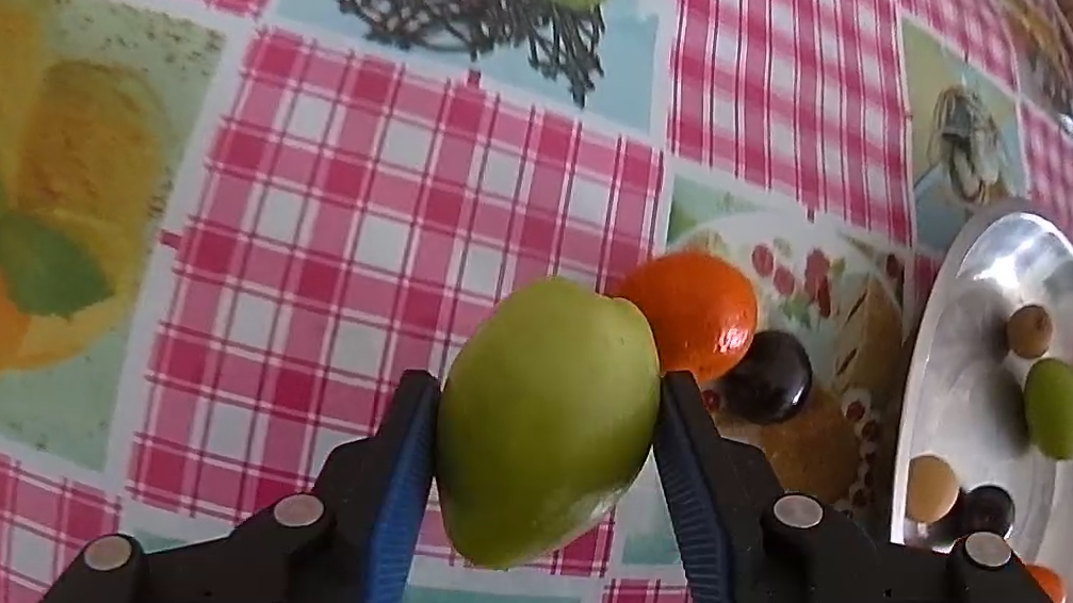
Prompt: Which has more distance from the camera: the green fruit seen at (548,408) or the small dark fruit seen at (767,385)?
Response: the small dark fruit

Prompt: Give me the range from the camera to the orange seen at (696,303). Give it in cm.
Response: 15.0 centimeters

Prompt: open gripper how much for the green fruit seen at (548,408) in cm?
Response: 3.7 centimeters

